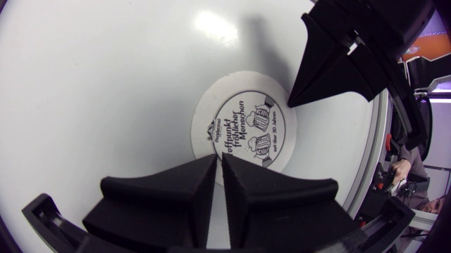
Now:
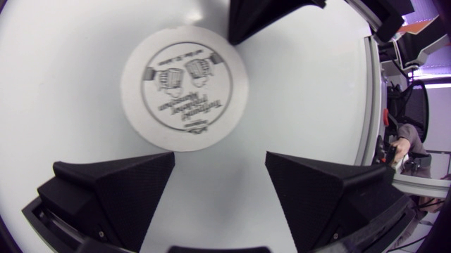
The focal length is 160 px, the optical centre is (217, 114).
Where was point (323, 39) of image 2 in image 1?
hidden
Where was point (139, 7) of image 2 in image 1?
[133, 34]
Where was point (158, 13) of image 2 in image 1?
[154, 42]
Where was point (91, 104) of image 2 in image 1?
[89, 138]
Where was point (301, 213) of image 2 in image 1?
on the gripper
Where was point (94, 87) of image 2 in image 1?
[90, 122]
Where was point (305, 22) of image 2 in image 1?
hidden
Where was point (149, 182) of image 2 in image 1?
on the gripper
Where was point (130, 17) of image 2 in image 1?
[123, 46]
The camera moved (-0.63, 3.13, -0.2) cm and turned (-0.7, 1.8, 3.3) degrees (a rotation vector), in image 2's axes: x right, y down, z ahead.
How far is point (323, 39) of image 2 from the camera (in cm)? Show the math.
Match in image 1: hidden, so can't triangulate
Depth by eye ≈ 17.4 cm
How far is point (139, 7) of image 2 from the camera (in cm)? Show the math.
Match in image 1: (133, 34)
Lens distortion: too large to triangulate
Depth by eye ≈ 10.2 cm
